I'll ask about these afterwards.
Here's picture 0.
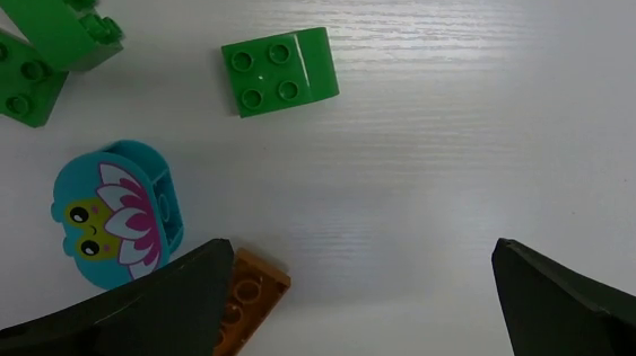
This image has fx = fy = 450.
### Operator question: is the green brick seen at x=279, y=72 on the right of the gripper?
no

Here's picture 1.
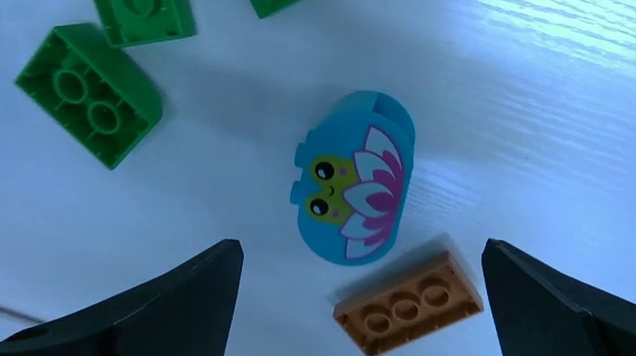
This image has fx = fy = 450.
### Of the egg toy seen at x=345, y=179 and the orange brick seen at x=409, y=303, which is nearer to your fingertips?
the egg toy

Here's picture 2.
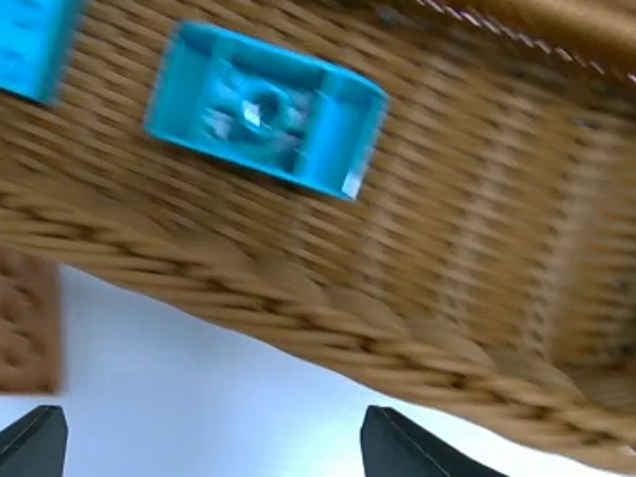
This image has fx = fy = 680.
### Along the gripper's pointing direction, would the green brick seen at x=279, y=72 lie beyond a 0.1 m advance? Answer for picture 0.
no

